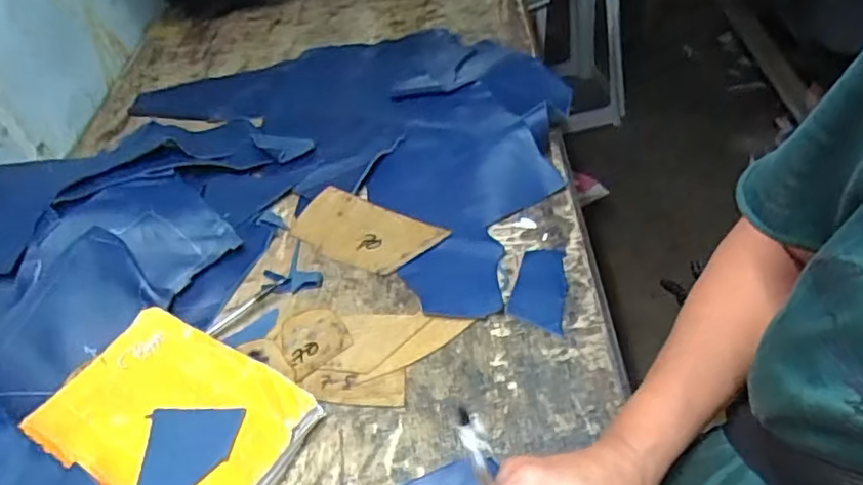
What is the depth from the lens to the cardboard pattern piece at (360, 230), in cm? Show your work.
Edge pixels: (290, 227), (450, 233)
Physical span across the line of sight ≈ 15.8 cm
Span in pixels = √((450 − 290)² + (233 − 227)²) = 160 px
Focal length ≈ 620 px
Depth = focal length × physical span / span in pixels = 620 × 15.8 / 160 = 61.2 cm
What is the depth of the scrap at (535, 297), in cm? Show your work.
Edge pixels: (550, 249), (551, 333)
Physical span across the line of sight ≈ 7.4 cm
Span in pixels = √((551 − 550)² + (333 − 249)²) = 84 px
Depth = focal length × physical span / span in pixels = 620 × 7.4 / 84 = 54.6 cm
